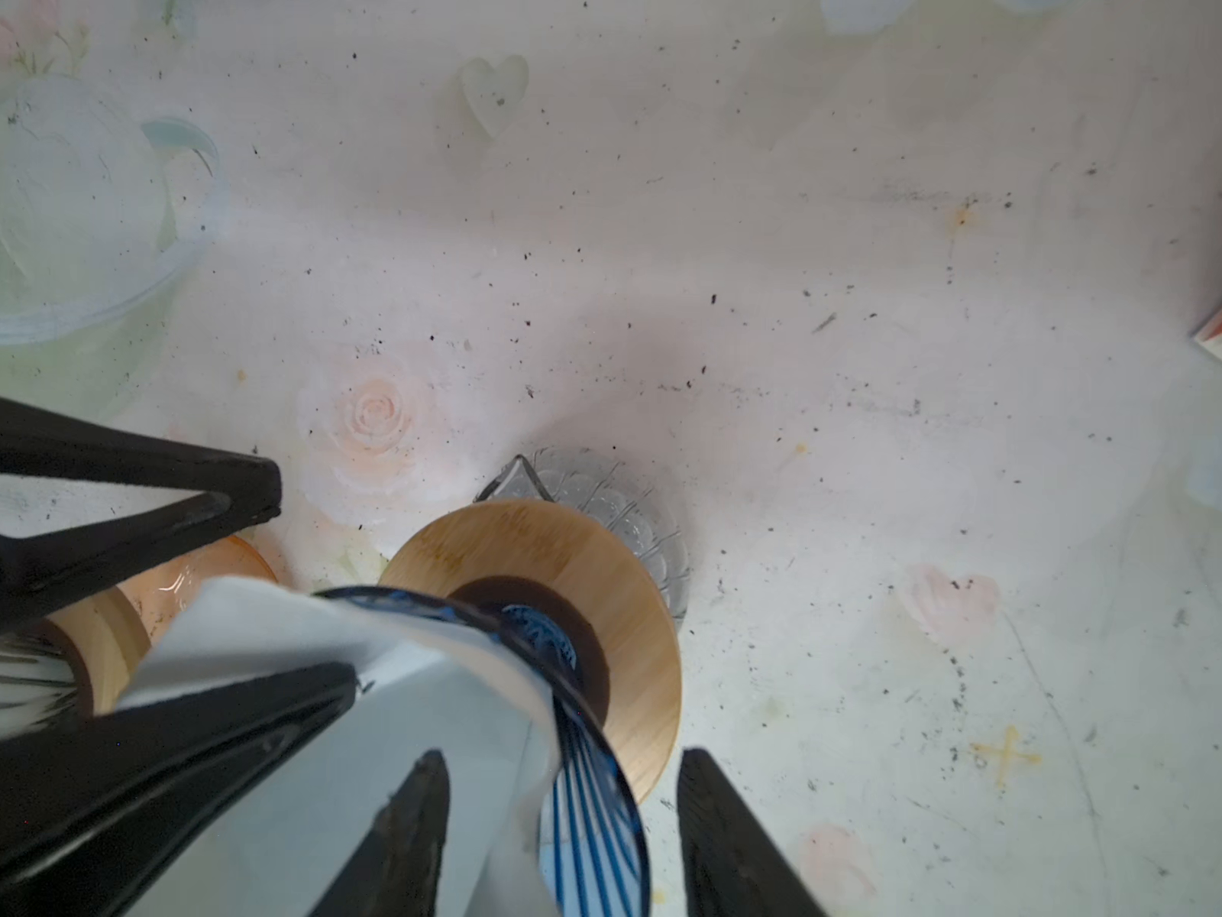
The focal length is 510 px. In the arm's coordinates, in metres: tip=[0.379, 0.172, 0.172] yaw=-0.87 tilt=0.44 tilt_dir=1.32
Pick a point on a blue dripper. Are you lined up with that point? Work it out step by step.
Blue dripper: pixel (596, 842)
Spot straight below the gripper: (606, 654)
Error right in the image ≈ 0.007 m
Error up in the image ≈ -0.014 m
Image right, in the arm's axes = (cos(yaw), sin(yaw)) = (cos(-0.87), sin(-0.87)) = (0.645, -0.764)
Image up, in the arm's axes = (-sin(yaw), cos(yaw)) = (0.764, 0.645)
Move = error right × image right + error up × image up = 0.007 × (0.645, -0.764) + (-0.014) × (0.764, 0.645) = (-0.006, -0.014) m
Target = tip + move = (0.379, 0.172) + (-0.006, -0.014) = (0.373, 0.158) m
Length of the move = √((-0.006)² + (-0.014)²) = 0.015 m
Lined up (within 0.02 m)? 0.015 < 0.02, so yes
